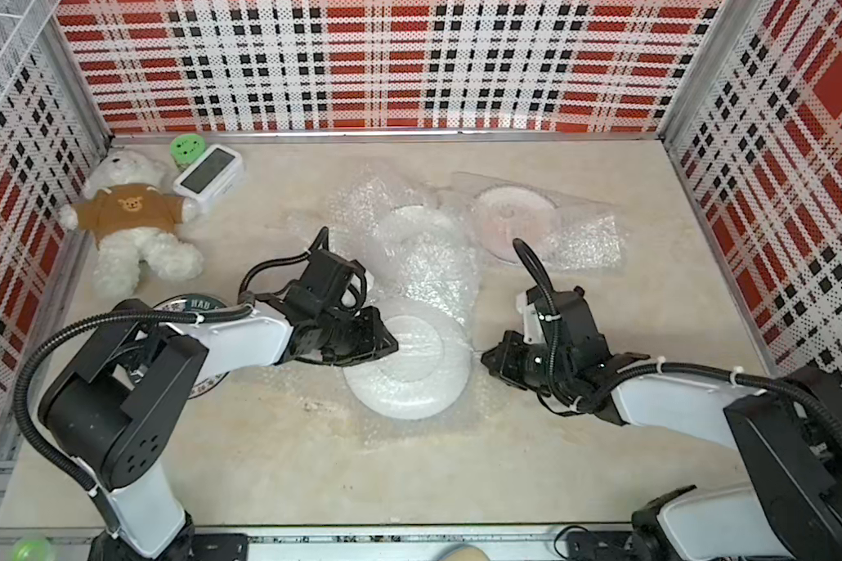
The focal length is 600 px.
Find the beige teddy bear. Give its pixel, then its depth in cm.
(137, 220), 102.4 cm
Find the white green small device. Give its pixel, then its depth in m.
(202, 182), 1.100 m
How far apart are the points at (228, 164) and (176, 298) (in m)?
0.281
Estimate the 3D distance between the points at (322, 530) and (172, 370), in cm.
43.6
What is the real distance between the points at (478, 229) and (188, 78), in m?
0.633
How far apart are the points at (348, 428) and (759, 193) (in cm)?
78.3
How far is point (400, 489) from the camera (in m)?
0.820
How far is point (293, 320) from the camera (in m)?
0.684
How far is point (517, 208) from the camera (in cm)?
110.3
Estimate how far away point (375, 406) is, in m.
0.869
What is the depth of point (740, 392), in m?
0.508
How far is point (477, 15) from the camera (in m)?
1.082
